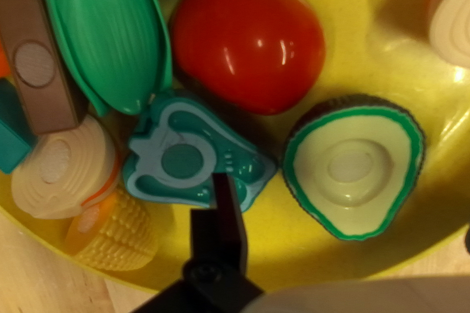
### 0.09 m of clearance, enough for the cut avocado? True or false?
True.

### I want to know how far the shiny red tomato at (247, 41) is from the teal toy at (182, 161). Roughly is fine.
About 0.05 m.

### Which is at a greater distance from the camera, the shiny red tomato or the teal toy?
The teal toy.

